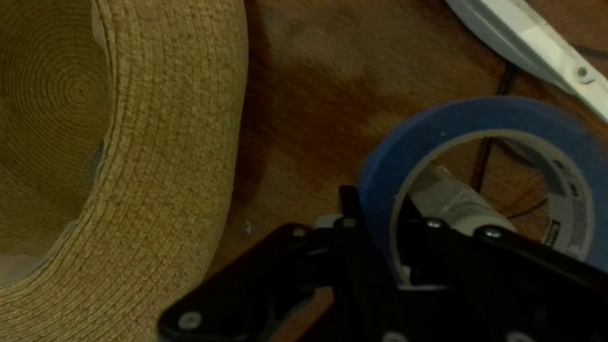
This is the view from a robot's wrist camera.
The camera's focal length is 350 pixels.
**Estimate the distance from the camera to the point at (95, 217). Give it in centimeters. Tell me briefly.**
Close to 16.3 centimetres.

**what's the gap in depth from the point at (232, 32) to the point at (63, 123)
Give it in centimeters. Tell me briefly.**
That's about 7.9 centimetres.

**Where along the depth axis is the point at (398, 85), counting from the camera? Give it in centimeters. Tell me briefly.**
About 25.5 centimetres.

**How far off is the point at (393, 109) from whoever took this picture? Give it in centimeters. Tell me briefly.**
Somewhere near 26.0 centimetres.

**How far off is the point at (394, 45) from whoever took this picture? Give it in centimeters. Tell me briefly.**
It's roughly 24.9 centimetres from the lens.

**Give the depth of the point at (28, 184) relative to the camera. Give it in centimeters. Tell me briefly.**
About 26.5 centimetres from the camera.

